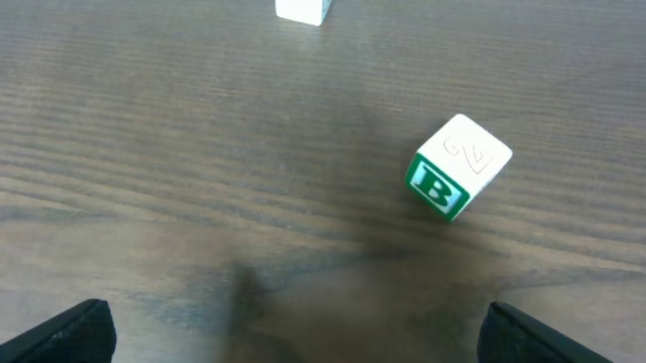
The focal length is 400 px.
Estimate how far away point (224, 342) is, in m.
0.168
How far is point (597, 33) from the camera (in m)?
0.243
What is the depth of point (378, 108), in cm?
22.1
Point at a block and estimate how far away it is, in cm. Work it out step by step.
Location: (465, 156)
Opposite edges: (422, 198), (487, 131)
Apparent size = √((487 − 422)² + (198 − 131)²) = 93 px
Actual size ≈ 4.1 cm
Depth = focal length × actual size ÷ apparent size = 400 × 4.1 ÷ 93 = 17.6 cm
